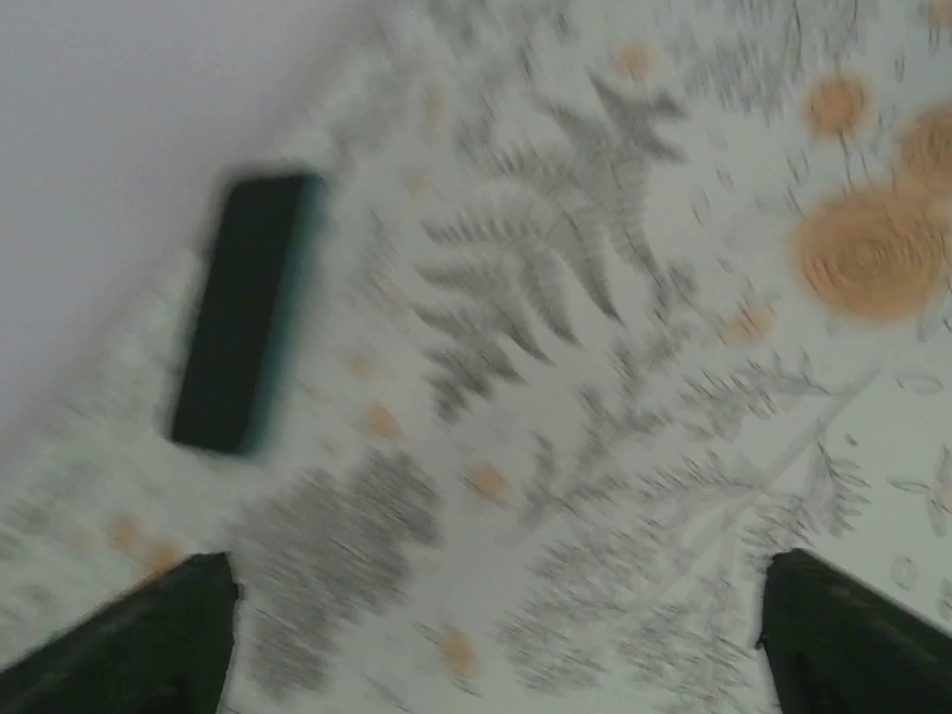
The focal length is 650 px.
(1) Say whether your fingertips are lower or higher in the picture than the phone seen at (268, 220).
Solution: Lower.
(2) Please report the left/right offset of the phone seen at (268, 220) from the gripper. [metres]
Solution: Left by 0.117 metres.
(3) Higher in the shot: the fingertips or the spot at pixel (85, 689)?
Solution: The fingertips.
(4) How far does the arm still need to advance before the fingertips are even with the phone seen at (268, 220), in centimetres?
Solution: 25.8 centimetres.
